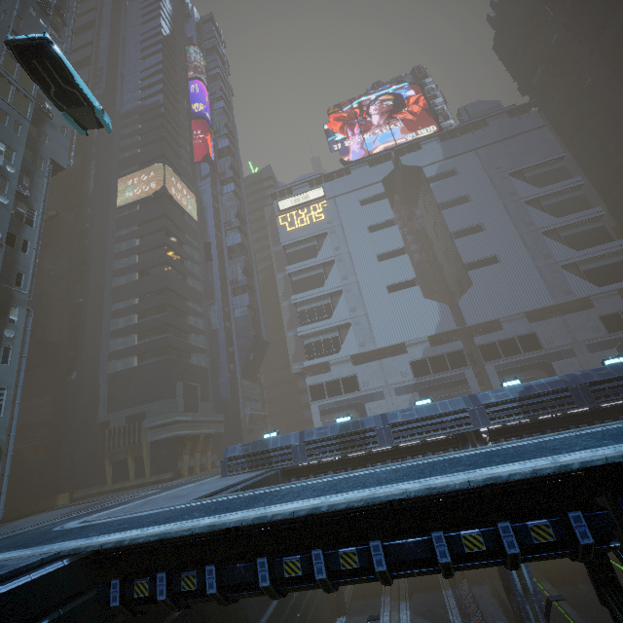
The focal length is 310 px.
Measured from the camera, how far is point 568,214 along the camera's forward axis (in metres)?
48.1

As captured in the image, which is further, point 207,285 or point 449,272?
point 449,272

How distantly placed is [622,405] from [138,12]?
100937 mm

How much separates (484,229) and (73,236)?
61.2 m

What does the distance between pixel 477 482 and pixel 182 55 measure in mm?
93024

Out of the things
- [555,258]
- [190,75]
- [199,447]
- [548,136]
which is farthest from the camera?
[190,75]

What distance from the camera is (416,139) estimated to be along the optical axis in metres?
58.5

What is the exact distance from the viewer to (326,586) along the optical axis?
6984 mm

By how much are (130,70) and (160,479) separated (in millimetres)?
71840

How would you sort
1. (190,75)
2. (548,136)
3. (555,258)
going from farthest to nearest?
1. (190,75)
2. (548,136)
3. (555,258)

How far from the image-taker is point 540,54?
57.3 meters

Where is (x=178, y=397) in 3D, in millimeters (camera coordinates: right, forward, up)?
(-15650, 36688, -10146)

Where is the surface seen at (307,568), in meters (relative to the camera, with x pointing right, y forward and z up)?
(-0.10, 7.05, -5.83)

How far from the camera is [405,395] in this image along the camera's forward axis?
45.0m

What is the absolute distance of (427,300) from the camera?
4872 centimetres

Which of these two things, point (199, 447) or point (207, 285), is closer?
point (199, 447)

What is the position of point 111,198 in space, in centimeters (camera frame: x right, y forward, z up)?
(-3097, 4822, 1755)

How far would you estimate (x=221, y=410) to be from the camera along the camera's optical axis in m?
42.9

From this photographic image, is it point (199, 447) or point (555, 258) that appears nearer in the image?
point (199, 447)

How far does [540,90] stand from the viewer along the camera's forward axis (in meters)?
58.8

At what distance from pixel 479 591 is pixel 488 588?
2.59 ft

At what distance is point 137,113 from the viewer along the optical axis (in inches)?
2158

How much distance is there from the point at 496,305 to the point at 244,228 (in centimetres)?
4580
